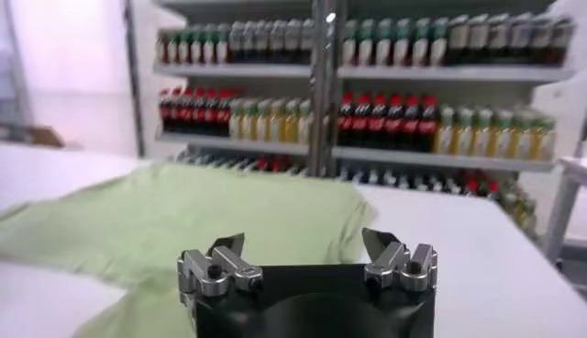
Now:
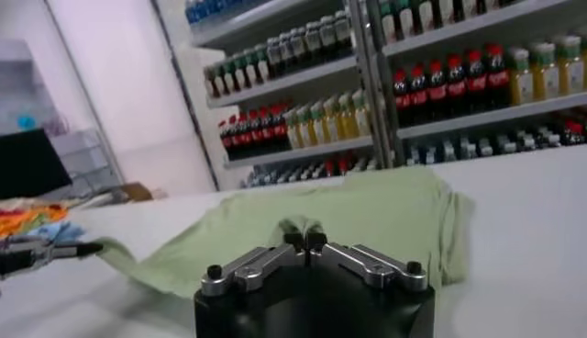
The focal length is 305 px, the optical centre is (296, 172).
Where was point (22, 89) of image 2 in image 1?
out of view
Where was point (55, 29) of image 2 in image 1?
out of view
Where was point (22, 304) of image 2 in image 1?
out of view
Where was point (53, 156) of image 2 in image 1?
out of view
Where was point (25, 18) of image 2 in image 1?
out of view
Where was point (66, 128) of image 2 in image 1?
out of view
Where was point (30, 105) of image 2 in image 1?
out of view
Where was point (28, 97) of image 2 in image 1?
out of view
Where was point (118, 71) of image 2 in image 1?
out of view
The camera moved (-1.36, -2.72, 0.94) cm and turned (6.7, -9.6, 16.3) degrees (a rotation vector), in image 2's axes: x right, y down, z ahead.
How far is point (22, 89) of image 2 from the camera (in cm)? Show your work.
In image 1: out of view, so can't triangulate
Estimated depth ~ 300.5 cm
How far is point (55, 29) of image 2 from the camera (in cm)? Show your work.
In image 1: out of view, so can't triangulate
Estimated depth ~ 280.8 cm
